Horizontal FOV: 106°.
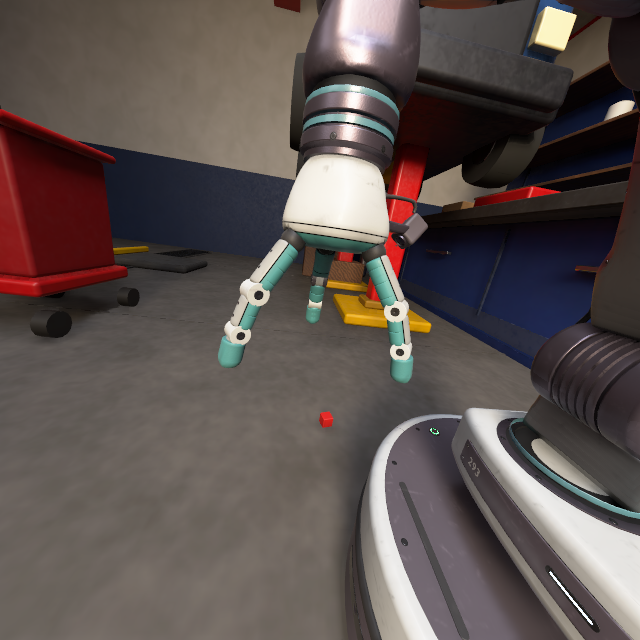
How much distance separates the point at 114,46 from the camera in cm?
409.1

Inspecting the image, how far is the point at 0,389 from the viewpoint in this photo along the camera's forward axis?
0.745m

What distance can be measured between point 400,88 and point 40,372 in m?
1.285

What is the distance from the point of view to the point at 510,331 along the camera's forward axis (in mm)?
1678

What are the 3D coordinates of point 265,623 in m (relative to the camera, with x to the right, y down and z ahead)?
(-0.086, 0.476, 0.378)

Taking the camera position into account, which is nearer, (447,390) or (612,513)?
(612,513)

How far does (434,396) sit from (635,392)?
0.945m

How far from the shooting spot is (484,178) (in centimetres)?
155.8

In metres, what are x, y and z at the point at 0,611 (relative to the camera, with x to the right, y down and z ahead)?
(-0.467, 0.426, 0.352)

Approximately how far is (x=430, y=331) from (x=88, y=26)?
23.454 feet

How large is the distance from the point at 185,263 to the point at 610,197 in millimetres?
3342

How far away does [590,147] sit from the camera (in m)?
2.317

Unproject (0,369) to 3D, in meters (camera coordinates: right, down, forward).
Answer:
(-1.100, 0.170, 0.829)

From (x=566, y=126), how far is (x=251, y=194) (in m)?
4.733

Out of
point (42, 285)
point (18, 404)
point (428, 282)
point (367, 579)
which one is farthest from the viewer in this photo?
point (428, 282)

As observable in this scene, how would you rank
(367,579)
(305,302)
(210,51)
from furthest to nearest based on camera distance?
(210,51) > (305,302) > (367,579)

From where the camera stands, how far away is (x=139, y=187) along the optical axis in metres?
4.764

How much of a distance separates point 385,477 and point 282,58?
20.823 feet

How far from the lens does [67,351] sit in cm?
98.4

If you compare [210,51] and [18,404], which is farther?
[210,51]

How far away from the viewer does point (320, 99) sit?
130 mm

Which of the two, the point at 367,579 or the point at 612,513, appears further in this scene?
the point at 367,579

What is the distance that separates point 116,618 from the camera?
36.1 centimetres
